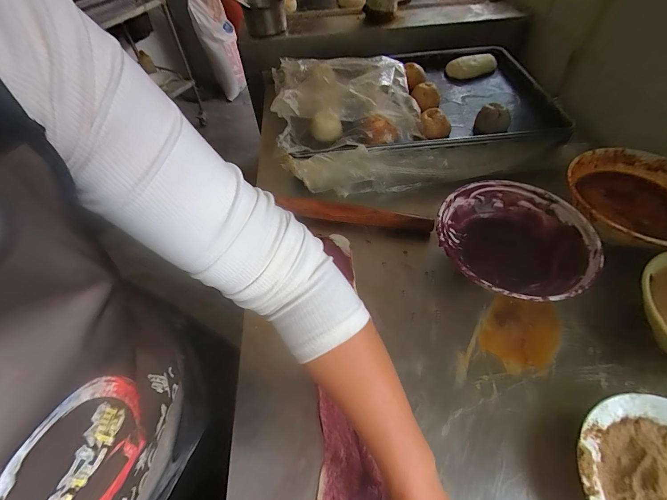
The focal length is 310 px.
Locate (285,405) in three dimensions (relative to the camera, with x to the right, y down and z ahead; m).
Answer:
(-0.066, 0.216, 0.432)

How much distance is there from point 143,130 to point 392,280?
43.6cm

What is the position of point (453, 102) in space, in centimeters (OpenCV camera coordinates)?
(28.9, -35.4, 74.3)

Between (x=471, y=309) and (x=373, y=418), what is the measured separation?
288 millimetres

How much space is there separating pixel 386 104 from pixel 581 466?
0.61m

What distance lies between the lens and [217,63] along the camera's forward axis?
6.325 ft

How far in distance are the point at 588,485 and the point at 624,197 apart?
490 mm

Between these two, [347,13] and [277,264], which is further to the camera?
[347,13]

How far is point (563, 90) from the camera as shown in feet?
2.69

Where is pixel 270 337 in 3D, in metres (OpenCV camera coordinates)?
(-0.091, 0.128, 0.451)

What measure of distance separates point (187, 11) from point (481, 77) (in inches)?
71.71

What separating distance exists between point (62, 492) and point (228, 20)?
94.81 inches

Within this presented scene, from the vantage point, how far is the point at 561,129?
0.62 m

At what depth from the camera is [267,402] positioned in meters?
0.43

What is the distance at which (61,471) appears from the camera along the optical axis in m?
0.17

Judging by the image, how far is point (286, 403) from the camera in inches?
17.04

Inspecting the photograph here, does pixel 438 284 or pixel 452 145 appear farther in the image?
pixel 452 145

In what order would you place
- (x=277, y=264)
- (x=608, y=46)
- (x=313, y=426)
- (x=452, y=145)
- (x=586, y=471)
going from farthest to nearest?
(x=608, y=46) > (x=452, y=145) > (x=313, y=426) > (x=586, y=471) > (x=277, y=264)

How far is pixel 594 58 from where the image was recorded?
2.395 ft

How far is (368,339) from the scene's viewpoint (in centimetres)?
28.1

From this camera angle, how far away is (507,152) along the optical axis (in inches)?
24.49

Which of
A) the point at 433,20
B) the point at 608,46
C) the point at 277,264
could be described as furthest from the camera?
the point at 433,20

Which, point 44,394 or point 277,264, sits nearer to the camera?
point 44,394
